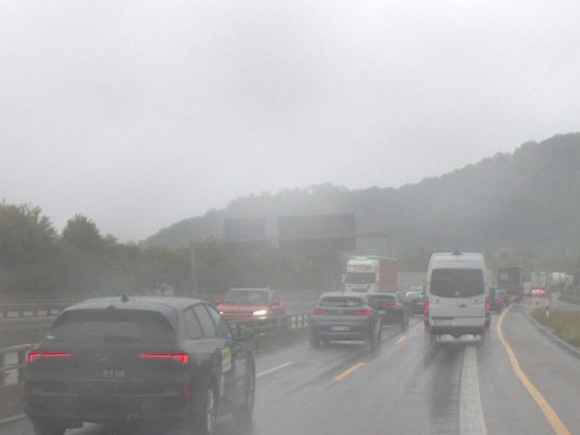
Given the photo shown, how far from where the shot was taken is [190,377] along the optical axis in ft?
42.9

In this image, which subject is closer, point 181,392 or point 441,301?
point 181,392

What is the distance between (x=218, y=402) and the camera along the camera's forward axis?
512 inches

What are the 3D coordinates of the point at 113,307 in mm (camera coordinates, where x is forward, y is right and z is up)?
(13071, -1638, -806)

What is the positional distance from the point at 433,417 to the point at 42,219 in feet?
89.1

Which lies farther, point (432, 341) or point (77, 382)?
point (432, 341)

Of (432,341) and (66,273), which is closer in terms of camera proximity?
(66,273)

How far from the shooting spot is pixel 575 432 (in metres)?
14.9

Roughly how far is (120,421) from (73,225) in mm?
1793

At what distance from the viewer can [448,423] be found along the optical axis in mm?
38678

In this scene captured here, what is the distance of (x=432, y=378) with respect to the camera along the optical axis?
38969mm

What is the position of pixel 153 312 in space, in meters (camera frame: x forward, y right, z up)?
(13.11, -1.28, -0.86)

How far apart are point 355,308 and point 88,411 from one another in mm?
24808

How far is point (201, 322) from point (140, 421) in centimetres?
104

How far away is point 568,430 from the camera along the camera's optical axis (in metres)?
15.1

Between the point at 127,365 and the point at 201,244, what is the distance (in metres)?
1.29

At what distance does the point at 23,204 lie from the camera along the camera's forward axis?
12.9 meters

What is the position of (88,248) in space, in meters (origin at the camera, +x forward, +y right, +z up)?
(12.98, -1.85, -0.28)

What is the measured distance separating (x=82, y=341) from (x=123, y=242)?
0.96m

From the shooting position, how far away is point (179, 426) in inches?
509

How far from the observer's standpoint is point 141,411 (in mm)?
12905
